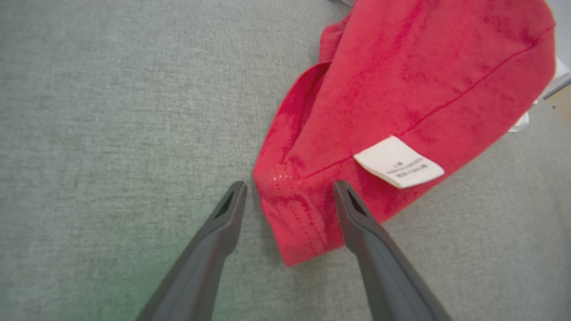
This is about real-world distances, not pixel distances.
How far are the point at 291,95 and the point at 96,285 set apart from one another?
0.355 ft

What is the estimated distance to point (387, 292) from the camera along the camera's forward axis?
57mm

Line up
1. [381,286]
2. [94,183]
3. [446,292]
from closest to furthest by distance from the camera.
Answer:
[381,286] → [94,183] → [446,292]

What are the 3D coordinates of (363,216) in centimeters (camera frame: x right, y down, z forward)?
(2.8, 2.2, 7.8)

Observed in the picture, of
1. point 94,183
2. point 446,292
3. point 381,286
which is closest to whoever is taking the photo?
point 381,286

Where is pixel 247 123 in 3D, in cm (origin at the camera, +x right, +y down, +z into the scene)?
(-1.8, -1.5, 11.0)

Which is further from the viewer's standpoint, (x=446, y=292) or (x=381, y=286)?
(x=446, y=292)

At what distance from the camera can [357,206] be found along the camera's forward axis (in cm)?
8.5

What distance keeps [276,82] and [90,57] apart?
3.67 inches

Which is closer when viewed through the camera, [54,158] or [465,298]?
[54,158]

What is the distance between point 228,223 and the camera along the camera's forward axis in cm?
7.6

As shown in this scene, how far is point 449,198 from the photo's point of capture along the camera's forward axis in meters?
0.137

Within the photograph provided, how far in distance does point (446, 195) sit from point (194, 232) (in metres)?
0.149

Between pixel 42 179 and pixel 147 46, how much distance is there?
0.080m

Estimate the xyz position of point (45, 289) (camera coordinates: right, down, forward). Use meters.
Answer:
(-0.075, 0.043, 0.063)

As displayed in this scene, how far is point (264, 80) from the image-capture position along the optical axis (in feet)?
0.418

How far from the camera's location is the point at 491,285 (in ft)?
0.386

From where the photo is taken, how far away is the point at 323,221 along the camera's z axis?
0.321 ft

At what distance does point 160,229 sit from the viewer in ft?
0.259

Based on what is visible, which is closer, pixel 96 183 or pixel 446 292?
pixel 96 183

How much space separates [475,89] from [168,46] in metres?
0.166

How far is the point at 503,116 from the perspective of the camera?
105 millimetres

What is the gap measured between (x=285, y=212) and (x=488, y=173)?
0.167 m
